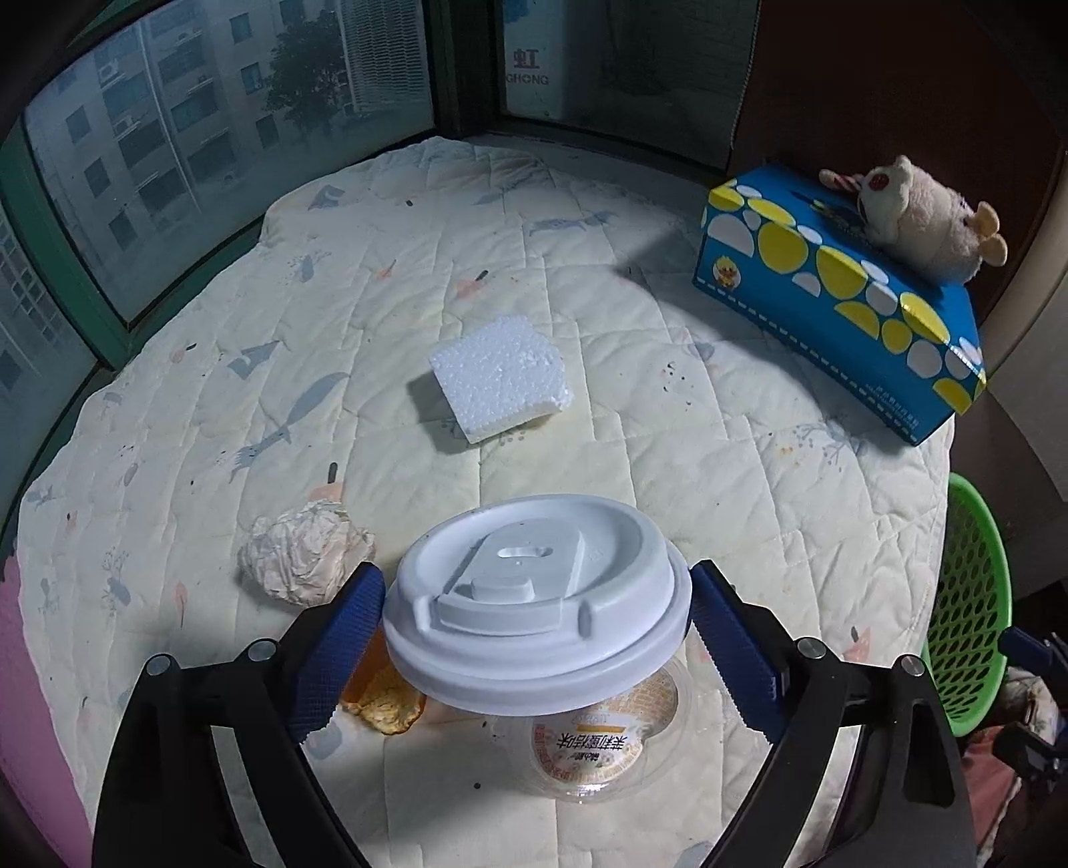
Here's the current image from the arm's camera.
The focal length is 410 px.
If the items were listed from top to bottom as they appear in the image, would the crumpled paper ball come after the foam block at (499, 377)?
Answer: yes
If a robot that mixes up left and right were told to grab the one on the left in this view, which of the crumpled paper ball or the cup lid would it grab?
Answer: the cup lid
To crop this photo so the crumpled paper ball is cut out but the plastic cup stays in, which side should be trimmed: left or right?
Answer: left
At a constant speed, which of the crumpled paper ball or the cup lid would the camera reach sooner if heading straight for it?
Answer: the cup lid
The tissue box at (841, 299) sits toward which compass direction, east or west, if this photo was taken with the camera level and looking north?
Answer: east
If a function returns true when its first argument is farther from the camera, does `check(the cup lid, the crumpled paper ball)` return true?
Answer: no
